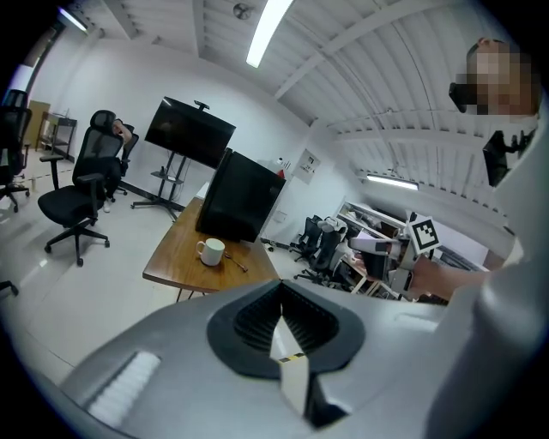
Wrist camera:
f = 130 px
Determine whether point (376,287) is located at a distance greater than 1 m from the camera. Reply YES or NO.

YES

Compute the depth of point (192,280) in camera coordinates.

Estimated at 0.38 m.

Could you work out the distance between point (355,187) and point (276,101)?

I get 3.14 m.

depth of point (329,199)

Somewhere near 3.16 m.

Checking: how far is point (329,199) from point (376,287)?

The distance is about 2.29 m.

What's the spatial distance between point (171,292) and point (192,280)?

Around 0.89 m.

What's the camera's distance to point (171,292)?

About 0.85 m.

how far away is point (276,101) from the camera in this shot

That's 1.94 m.

